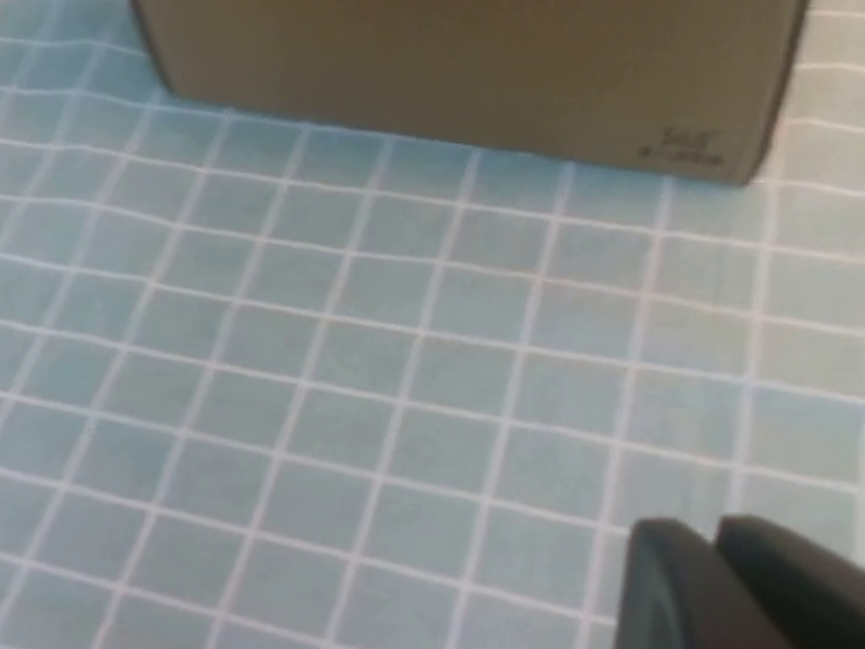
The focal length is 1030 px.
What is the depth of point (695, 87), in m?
0.465
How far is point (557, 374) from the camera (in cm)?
47.3
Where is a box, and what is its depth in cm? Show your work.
Pixel: (456, 50)
Edges: (164, 82), (787, 82)
Size in pixels = 787 - 164 = 623 px
Actual size ≈ 32.3 cm
Distance = focal length * actual size / size in pixels = 1030 * 32.3 / 623 = 53.4 cm
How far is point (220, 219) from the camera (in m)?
0.553
